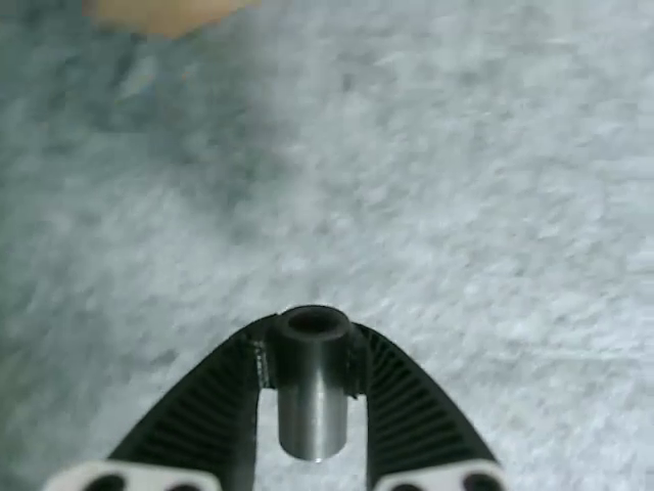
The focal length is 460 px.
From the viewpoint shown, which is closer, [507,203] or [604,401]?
[507,203]

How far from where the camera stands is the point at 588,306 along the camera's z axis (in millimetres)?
181

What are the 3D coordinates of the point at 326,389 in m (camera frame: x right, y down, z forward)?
(-0.003, 0.035, 0.112)

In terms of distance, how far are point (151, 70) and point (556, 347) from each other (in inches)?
7.17

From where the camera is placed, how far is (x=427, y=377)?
0.102m

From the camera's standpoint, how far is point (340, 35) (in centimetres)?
15.1

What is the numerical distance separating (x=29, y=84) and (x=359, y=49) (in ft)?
0.365

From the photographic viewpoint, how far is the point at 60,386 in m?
0.189

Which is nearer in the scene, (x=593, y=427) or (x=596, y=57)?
(x=596, y=57)

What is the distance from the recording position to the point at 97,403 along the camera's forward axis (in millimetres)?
192

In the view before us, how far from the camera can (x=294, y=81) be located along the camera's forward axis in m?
0.155

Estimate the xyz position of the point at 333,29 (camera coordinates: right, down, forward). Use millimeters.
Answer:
(-2, -71, 151)

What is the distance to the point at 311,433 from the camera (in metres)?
0.115

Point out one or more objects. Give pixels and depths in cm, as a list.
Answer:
- dark cylindrical sleeve (312,403): 11.2 cm

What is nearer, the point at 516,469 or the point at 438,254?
the point at 438,254

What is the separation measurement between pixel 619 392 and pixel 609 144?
103 millimetres

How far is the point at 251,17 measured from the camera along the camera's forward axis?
0.149m

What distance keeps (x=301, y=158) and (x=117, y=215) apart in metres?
0.071
